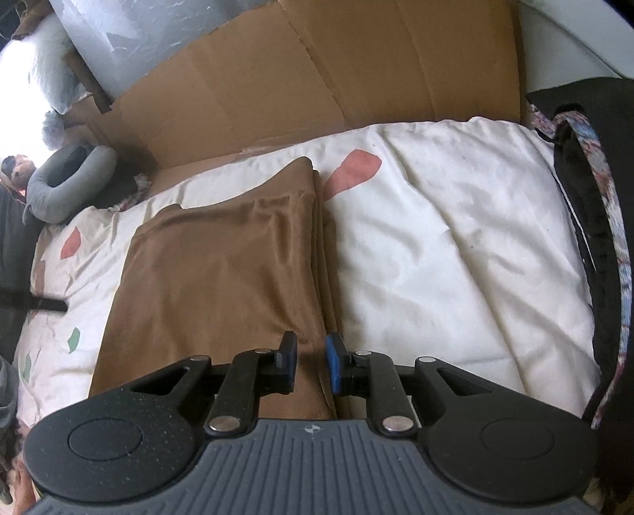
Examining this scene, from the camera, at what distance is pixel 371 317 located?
0.637ft

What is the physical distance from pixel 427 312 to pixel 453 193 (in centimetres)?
11.0

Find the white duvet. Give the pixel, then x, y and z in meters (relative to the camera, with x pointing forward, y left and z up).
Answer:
[456,238], at (0.199, -0.103, 0.023)

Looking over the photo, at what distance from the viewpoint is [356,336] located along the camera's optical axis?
0.190 meters

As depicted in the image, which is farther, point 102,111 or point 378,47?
point 102,111

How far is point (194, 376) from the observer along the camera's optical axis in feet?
0.241

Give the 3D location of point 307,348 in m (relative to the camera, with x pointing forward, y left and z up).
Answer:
(0.156, 0.004, -0.042)

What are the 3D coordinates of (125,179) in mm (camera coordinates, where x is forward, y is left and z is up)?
(558, 433, 208)

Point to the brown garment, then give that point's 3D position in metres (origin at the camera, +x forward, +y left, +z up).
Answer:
[222,277], at (0.245, 0.078, -0.006)

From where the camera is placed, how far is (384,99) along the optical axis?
0.297 metres

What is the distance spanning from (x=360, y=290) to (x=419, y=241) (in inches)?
2.24

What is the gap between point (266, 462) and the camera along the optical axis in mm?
46

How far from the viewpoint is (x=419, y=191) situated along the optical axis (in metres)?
0.233

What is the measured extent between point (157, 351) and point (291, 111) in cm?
33.3

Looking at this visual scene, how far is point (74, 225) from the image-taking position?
17.99 inches

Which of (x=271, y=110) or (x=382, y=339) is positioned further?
(x=271, y=110)

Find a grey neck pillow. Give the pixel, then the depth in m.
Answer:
[67,182], 0.463 m

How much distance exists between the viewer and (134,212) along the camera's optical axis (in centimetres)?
45.6

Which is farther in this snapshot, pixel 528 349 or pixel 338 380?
pixel 528 349

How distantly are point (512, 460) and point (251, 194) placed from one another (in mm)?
303
